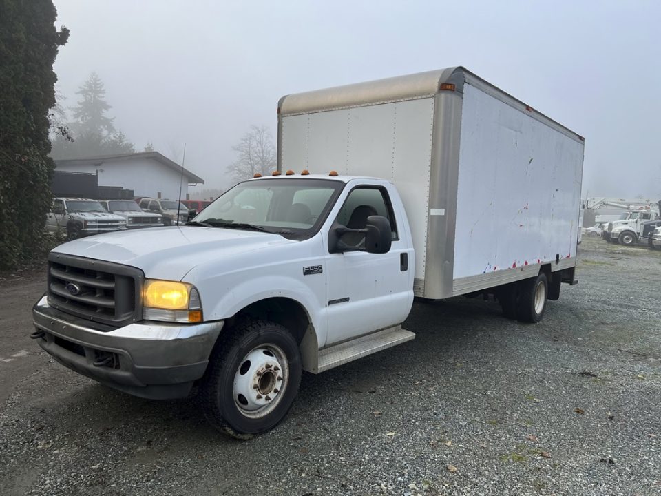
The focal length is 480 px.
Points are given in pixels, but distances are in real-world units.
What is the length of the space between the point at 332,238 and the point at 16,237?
1027 centimetres

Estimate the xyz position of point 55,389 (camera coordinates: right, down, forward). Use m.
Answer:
(-2.50, 1.28, 4.38)

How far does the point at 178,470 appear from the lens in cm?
317

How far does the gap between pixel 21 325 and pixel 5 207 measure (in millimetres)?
5513

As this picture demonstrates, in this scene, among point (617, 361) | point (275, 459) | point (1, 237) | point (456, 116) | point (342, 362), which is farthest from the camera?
point (1, 237)

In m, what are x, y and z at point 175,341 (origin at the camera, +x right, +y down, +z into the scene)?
(-0.96, 0.58, 3.00)

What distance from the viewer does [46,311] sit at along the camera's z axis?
12.0 feet

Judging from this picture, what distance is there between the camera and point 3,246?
34.9 ft

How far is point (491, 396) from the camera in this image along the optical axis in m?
4.61

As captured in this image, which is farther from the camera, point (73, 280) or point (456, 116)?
point (456, 116)

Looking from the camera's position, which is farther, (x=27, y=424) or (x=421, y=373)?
(x=421, y=373)

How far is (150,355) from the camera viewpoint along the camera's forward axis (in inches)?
117

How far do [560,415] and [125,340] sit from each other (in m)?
3.63

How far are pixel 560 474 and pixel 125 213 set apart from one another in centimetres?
1981

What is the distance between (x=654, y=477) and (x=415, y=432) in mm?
1627

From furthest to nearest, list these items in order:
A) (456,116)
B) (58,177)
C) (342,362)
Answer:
(58,177)
(456,116)
(342,362)

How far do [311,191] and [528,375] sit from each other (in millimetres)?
3101

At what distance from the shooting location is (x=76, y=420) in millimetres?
3799

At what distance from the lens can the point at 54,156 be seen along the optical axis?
51250mm

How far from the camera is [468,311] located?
27.2 feet

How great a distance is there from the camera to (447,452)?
11.5ft

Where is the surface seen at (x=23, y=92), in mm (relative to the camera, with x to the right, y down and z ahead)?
(-7180, -3634, 11305)

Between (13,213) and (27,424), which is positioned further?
(13,213)
